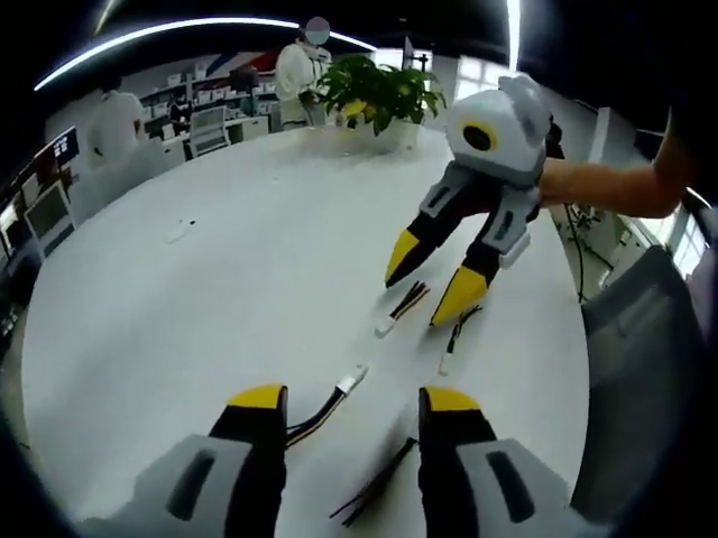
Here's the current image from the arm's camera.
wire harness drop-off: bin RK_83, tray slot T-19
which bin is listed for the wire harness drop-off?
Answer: bin RK_83
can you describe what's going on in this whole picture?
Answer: a fisheye view shows a big white table with a few short bundles of dark wires ending in white connectors. a gripper with yellow tips is at the bottom edge, and another one with an arm behind it reaches in from the right. in the background there's a leafy green plant, a couple of people in white tops, and office shelves and chairs.
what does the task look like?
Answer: it looks like grippers are being used to pick up or sort small wire bundles on a white table.
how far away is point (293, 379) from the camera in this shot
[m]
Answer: 0.159 meters
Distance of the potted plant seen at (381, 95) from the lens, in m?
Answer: 0.488 meters
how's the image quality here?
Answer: a bit soft, with strong fisheye distortion and dark corners
